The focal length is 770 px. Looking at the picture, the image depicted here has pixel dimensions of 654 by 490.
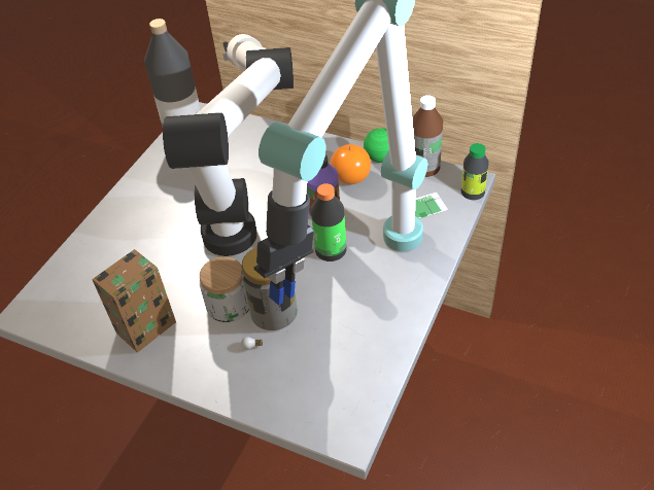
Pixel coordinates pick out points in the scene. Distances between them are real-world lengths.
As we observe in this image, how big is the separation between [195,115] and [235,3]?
0.66 m

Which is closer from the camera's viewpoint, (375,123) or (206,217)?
(206,217)

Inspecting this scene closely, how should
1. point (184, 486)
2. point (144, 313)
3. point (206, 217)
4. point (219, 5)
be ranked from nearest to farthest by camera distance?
1. point (144, 313)
2. point (206, 217)
3. point (219, 5)
4. point (184, 486)

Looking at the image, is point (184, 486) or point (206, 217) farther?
point (184, 486)

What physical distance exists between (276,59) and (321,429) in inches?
29.27

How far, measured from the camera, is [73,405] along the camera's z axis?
2073mm

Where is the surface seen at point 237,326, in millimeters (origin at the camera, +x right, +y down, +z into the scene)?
(-160, 146, 1365)

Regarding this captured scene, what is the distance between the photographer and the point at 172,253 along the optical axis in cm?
149.3

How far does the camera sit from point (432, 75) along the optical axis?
1.67m

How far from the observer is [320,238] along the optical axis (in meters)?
1.41

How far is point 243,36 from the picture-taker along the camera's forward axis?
5.510 feet

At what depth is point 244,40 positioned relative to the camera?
65.84 inches

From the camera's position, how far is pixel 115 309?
126.2 centimetres

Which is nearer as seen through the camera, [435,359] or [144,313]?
[144,313]

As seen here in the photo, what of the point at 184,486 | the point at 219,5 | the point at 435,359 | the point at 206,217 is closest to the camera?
the point at 206,217

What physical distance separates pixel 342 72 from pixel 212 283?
19.29 inches

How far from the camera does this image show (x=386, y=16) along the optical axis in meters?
1.02

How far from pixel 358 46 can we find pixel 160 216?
0.72 meters

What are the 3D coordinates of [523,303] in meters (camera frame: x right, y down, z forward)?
(0.568, 0.168, 2.210)

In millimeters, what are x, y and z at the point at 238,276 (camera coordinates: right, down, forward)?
(-153, 54, 1319)

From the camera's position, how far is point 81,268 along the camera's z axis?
1482mm

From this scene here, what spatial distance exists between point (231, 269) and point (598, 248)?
1411 millimetres

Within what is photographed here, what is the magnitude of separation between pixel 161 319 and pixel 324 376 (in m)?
0.31
